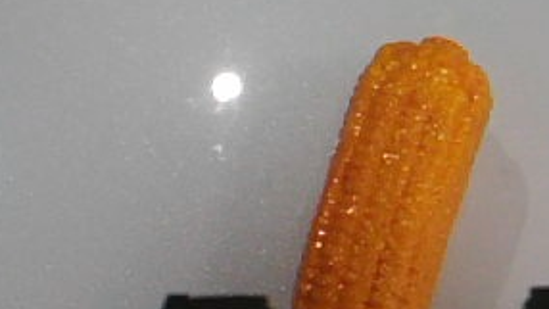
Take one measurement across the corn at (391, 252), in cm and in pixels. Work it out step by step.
Real size ≈ 4.2 cm
Opposite edges: (311, 228), (441, 268)
Size in pixels = √((441 − 311)² + (268 − 228)²) = 136 px
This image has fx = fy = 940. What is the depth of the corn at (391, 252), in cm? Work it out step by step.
Distance from the camera = focal length × real size ÷ size in pixels = 940 × 4.2 ÷ 136 = 29.0 cm
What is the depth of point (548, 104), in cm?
35.0
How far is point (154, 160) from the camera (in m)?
0.352
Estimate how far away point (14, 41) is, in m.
0.382
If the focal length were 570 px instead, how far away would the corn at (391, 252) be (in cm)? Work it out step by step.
Distance from the camera = focal length × real size ÷ size in pixels = 570 × 4.2 ÷ 136 = 17.6 cm
